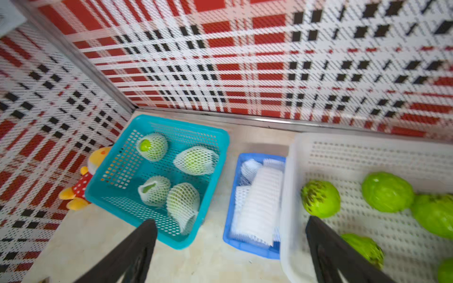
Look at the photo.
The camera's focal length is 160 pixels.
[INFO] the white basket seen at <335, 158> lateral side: Right
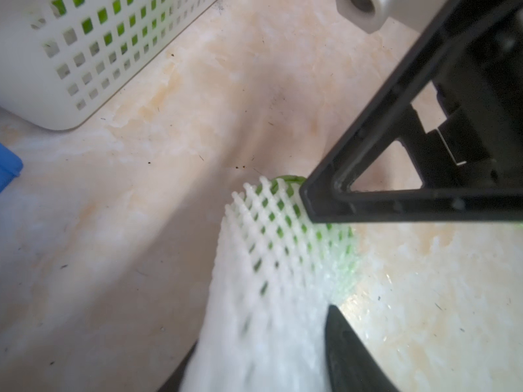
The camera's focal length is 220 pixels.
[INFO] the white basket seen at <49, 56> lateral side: Left
